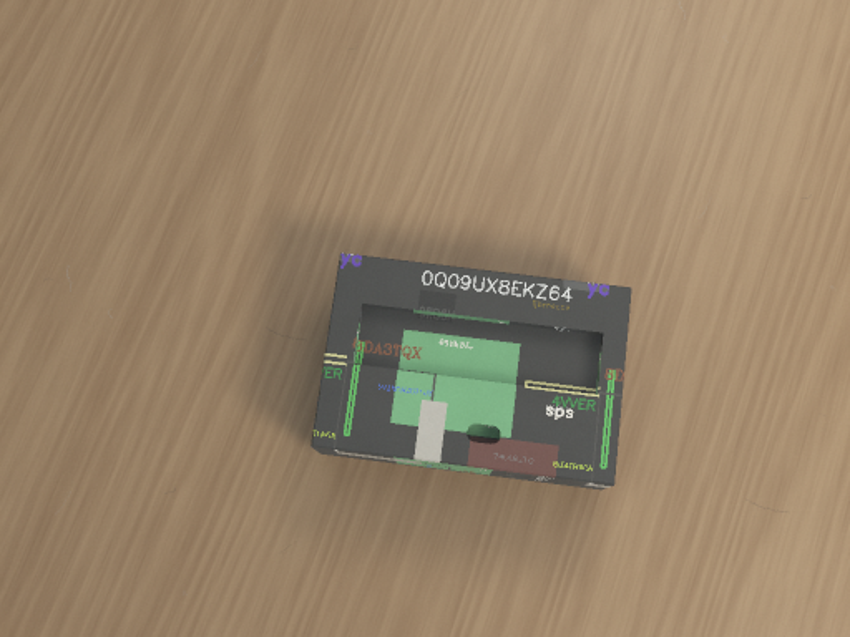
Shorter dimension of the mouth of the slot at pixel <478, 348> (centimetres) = 2
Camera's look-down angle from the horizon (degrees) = 77
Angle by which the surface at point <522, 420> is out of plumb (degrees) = 90
